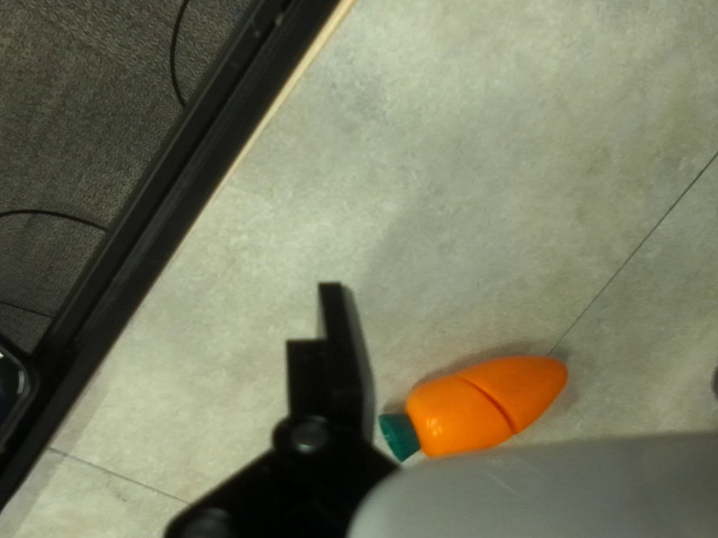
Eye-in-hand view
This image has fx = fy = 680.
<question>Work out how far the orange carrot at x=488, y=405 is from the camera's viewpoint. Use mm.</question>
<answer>~274 millimetres</answer>
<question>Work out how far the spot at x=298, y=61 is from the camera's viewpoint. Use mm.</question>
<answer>~229 millimetres</answer>
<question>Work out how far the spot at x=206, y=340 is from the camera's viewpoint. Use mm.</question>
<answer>~258 millimetres</answer>
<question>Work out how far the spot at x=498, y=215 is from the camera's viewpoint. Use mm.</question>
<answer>~276 millimetres</answer>
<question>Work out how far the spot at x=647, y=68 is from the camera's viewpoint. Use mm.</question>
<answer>~270 millimetres</answer>
